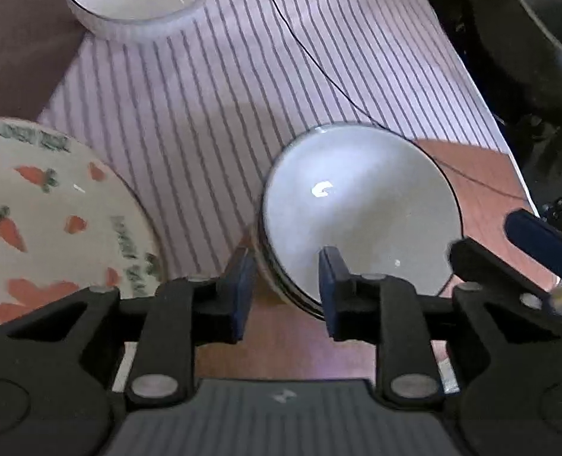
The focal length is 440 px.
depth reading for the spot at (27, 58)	28 cm
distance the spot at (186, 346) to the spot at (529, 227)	18 cm
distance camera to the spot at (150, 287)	23 cm
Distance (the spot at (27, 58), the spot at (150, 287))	21 cm
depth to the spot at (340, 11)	40 cm
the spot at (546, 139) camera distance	52 cm
